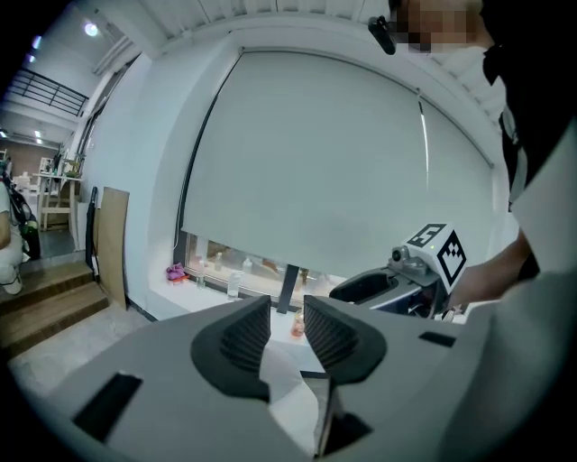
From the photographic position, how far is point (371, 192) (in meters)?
0.77

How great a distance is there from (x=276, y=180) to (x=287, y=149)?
0.22 meters

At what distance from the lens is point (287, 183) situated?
0.81 m

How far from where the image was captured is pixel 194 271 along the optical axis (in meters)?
1.03

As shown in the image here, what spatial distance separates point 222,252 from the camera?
118.2 centimetres

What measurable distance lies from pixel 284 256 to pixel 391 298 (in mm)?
741

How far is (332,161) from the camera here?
2.544ft

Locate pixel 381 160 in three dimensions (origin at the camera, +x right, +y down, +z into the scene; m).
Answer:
(0.623, -0.467, 0.746)

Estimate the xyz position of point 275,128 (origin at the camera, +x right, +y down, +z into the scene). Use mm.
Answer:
(-87, -685, 792)

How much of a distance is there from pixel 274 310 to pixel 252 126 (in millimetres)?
1340

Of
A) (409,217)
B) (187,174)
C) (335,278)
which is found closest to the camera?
(409,217)

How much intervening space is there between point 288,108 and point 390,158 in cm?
78.7

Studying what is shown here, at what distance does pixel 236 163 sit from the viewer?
833 millimetres

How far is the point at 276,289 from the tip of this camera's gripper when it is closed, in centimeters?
109.2

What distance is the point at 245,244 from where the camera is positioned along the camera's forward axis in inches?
34.05

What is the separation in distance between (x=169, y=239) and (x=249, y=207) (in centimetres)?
70.3

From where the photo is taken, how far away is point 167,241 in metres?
0.83

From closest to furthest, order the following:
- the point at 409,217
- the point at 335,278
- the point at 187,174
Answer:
1. the point at 409,217
2. the point at 187,174
3. the point at 335,278

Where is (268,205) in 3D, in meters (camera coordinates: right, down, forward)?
(-0.125, -0.154, 0.830)

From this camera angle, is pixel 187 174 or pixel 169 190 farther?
pixel 187 174

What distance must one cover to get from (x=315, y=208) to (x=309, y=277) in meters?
0.65

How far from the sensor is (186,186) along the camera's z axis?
88.3cm

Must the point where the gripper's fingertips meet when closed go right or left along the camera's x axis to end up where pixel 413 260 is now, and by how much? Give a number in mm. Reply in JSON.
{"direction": "right", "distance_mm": 164}

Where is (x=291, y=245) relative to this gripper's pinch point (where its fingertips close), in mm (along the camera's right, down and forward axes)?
(12, 44, 723)

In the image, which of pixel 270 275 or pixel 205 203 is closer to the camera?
pixel 205 203

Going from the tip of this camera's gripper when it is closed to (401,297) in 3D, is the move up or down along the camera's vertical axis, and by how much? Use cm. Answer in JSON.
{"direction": "down", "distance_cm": 2.0}

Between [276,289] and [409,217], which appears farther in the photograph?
[276,289]
